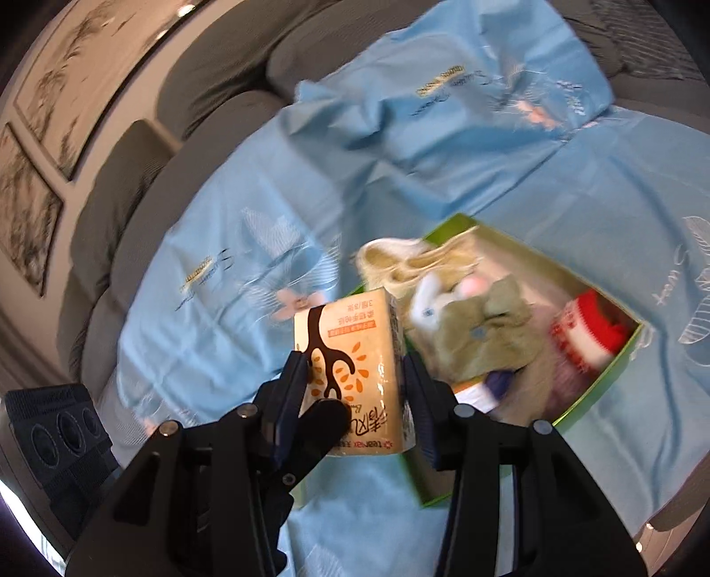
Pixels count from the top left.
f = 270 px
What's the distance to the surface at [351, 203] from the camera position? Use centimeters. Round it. Maybe 38 centimetres.
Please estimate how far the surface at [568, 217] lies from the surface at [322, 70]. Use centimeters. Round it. Just about 52 centimetres.
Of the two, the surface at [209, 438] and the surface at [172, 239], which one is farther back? the surface at [172, 239]
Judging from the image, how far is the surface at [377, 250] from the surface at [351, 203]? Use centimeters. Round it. 13 centimetres or so.
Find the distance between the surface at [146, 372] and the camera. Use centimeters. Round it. 50 centimetres.
